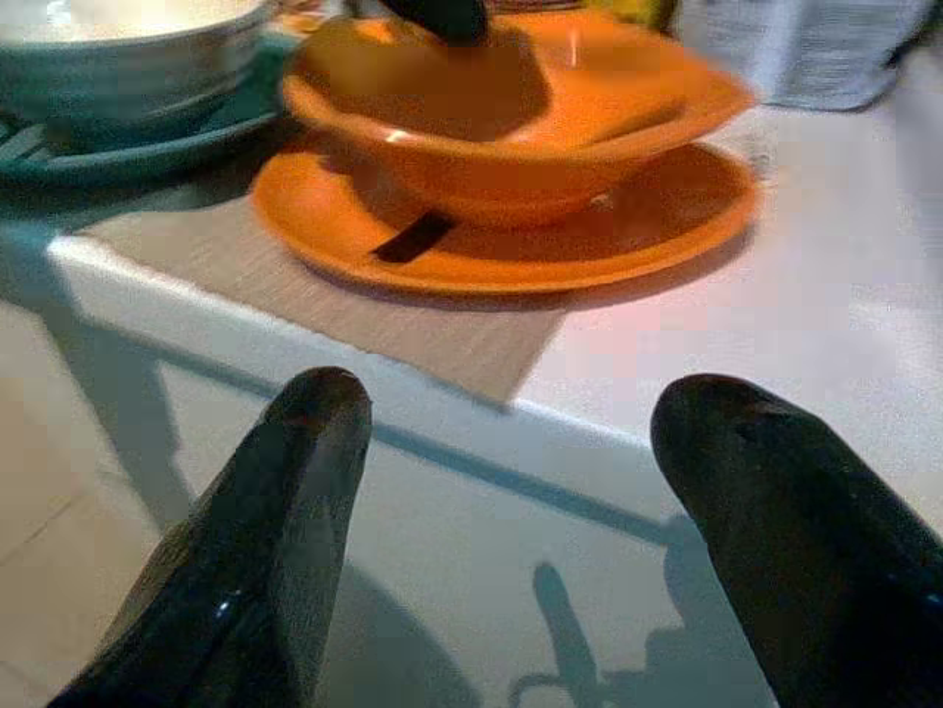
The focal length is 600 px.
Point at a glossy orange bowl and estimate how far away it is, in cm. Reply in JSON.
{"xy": [509, 132], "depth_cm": 31.1}
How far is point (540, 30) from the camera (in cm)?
30.4
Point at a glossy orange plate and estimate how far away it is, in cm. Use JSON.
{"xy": [321, 198], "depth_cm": 27.1}
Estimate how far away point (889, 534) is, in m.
0.06
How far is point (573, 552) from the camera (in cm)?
23.0
